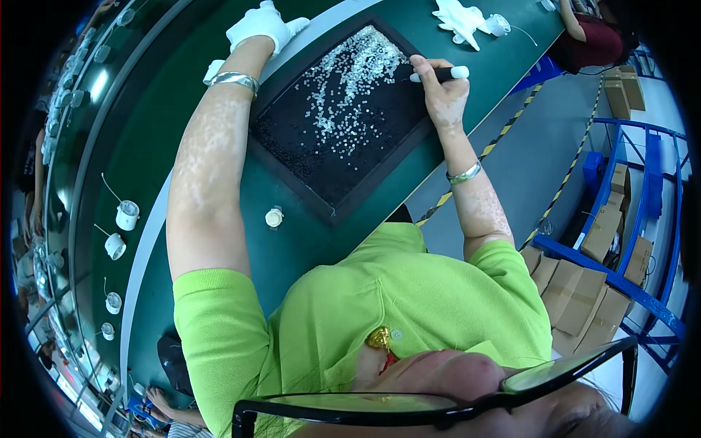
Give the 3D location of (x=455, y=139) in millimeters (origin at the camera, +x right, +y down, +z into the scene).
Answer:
(141, -131, 275)

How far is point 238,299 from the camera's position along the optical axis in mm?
161

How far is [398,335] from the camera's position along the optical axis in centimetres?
20.1

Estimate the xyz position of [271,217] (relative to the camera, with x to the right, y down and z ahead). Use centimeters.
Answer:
(-12.6, -2.2, 32.0)

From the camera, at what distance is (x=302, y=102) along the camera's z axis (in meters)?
0.279

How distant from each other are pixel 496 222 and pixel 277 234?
13.85 inches

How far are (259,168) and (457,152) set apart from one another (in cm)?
28.9

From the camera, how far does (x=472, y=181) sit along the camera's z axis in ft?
0.990

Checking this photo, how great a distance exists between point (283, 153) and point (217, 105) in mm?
139

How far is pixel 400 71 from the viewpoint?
283 mm

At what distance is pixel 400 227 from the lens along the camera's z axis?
47.9 cm

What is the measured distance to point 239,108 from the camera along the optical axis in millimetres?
177

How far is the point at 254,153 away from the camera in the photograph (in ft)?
0.943

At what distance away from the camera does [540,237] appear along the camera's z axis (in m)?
1.425

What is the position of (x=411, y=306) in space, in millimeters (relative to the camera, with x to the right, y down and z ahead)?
(57, 75, 215)
